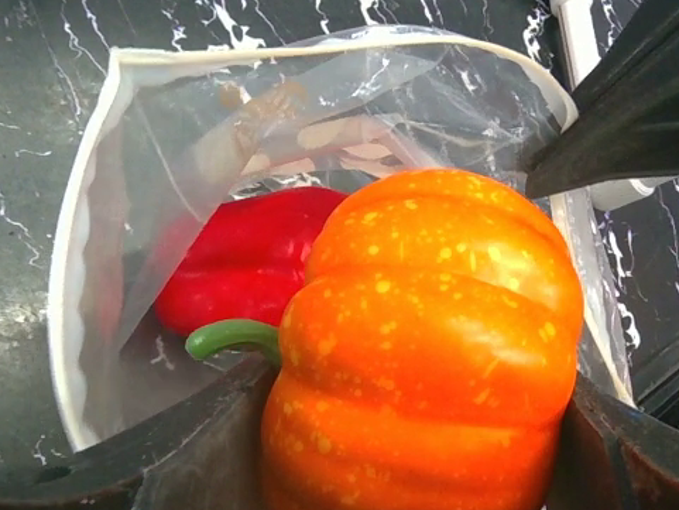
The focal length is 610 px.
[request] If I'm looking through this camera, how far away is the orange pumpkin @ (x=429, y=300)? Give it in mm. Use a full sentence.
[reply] From the lens, the orange pumpkin @ (x=429, y=300) is about 94 mm away.
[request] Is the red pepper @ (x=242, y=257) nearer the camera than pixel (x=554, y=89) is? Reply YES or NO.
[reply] NO
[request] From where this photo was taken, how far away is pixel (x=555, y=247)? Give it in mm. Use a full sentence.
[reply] Seen from the camera, pixel (x=555, y=247) lies at a depth of 110 mm.
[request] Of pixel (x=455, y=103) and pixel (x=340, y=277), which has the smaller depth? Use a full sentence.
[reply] Checking pixel (x=455, y=103) against pixel (x=340, y=277), the one with less depth is pixel (x=340, y=277).
